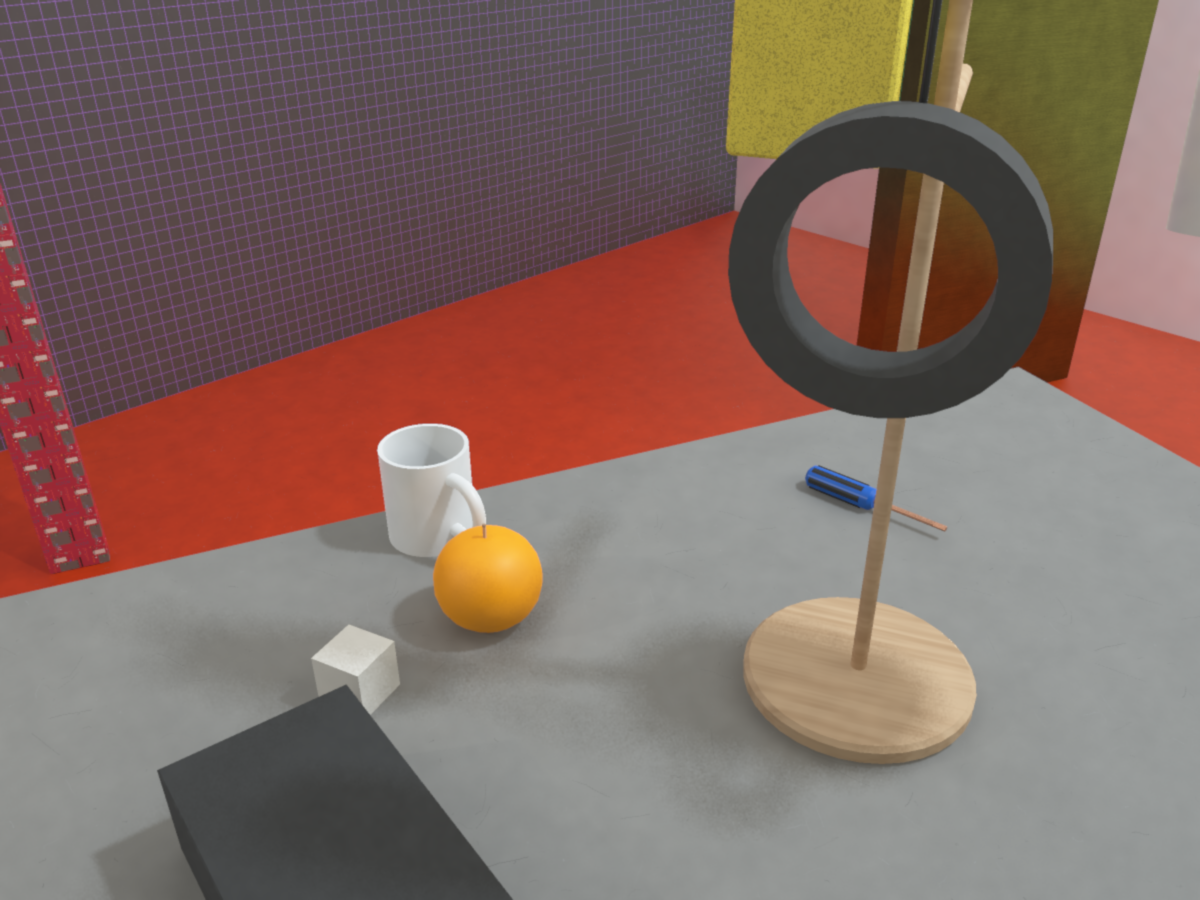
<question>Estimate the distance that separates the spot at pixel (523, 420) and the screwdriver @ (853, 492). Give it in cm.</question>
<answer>approx. 216.6 centimetres</answer>
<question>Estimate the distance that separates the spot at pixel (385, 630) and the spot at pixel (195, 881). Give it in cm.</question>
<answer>approx. 20.9 centimetres</answer>
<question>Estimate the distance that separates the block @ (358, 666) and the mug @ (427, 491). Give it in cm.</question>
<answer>approx. 16.4 centimetres</answer>
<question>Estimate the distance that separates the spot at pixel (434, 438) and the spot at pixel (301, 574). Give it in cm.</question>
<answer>approx. 14.2 centimetres</answer>
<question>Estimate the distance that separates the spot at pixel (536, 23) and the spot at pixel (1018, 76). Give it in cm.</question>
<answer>approx. 166.0 centimetres</answer>
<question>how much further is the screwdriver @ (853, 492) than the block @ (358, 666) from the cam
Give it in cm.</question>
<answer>approx. 20.3 centimetres</answer>
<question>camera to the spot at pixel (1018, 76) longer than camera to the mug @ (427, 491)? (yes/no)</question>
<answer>yes</answer>
